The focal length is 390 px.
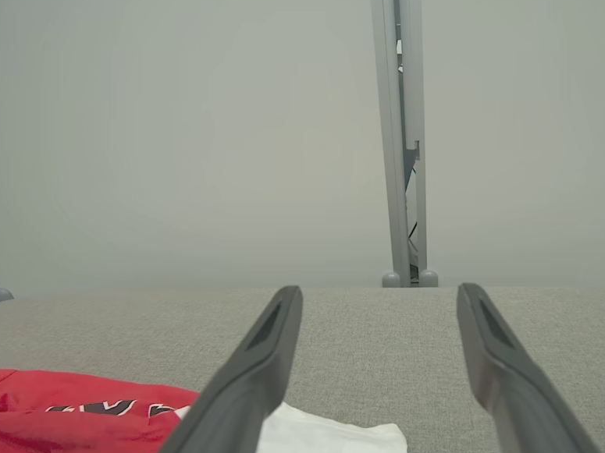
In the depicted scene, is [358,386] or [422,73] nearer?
[358,386]

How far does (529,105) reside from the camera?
1.946ft

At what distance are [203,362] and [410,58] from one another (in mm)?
545

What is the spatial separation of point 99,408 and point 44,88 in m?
0.723

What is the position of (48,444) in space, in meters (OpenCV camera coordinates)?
(-0.167, 0.144, 0.270)

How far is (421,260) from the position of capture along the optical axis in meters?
0.760

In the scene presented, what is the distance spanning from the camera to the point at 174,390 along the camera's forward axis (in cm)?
33.5

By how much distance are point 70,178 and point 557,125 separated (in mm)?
935

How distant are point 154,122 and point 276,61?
0.855 ft

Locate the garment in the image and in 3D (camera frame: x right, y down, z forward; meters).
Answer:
(56, 435), at (-0.158, 0.135, 0.264)

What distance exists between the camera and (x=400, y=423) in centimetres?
27.1

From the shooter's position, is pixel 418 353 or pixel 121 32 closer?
pixel 418 353

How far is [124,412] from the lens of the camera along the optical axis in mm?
281

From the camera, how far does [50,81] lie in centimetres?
80.9

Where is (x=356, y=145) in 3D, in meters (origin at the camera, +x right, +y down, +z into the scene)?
(0.097, -0.146, 0.703)

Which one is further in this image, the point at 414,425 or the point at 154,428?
the point at 414,425

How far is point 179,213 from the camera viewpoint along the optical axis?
852 millimetres

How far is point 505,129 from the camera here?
0.618 meters
